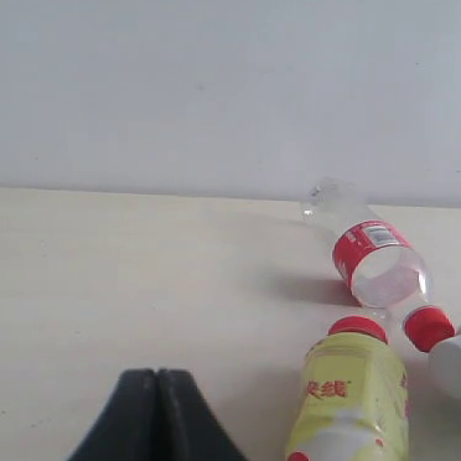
<question>Along the gripper's forward direction, how far do the fingertips have left to the bottle at (346,452)? Answer in a sentence.</question>
<answer>Ignoring sideways offset, the bottle at (346,452) is ahead of the fingertips along the approach axis by 15 centimetres.</answer>
<question>L/R offset to the bottle at (346,452) from the tips? Answer in a sentence.</question>
<answer>Laterally, the bottle at (346,452) lies away from the gripper tips by 9 centimetres right.</answer>
